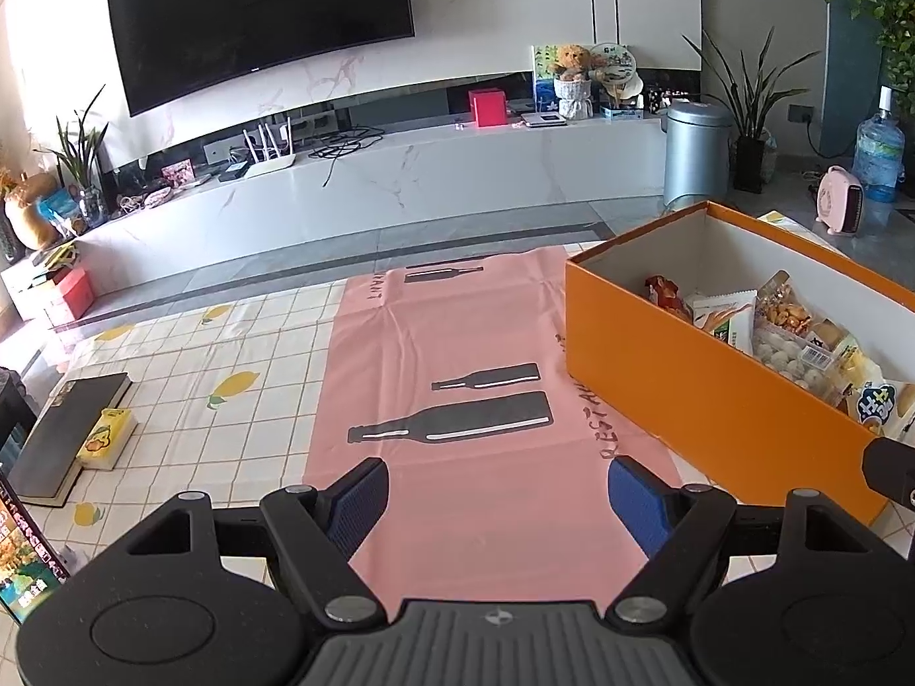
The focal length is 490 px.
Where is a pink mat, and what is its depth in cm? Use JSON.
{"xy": [469, 370], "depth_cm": 45.1}
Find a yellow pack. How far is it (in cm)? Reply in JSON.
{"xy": [108, 436], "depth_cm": 38.0}
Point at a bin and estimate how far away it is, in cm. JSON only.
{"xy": [695, 152], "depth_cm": 148.3}
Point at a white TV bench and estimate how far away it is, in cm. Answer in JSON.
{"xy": [397, 190], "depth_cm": 164.2}
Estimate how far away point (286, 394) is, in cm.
44.5
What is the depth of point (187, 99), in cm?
147.9
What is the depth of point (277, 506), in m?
0.088
